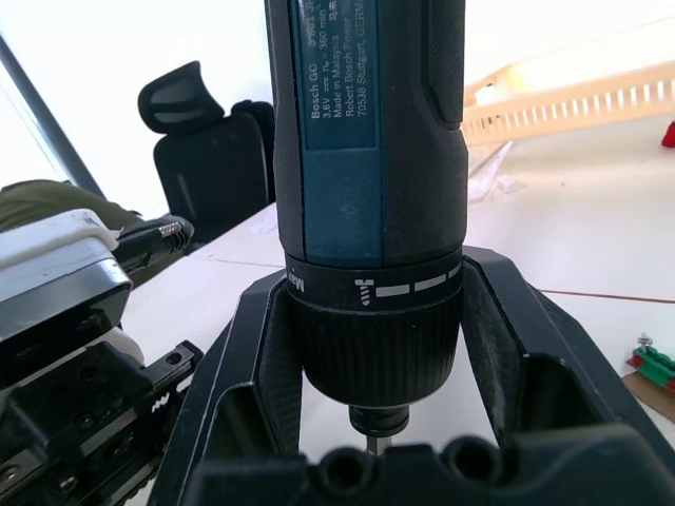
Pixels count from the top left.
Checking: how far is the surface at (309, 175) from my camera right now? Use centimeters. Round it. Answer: 7 cm
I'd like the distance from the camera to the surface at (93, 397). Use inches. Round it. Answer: 5 in
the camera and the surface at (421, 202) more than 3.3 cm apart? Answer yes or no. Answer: yes
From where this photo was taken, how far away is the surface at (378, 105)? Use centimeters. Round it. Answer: 6 cm
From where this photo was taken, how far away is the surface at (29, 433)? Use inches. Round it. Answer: 4 in
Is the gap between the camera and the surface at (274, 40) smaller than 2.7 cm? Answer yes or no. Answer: no
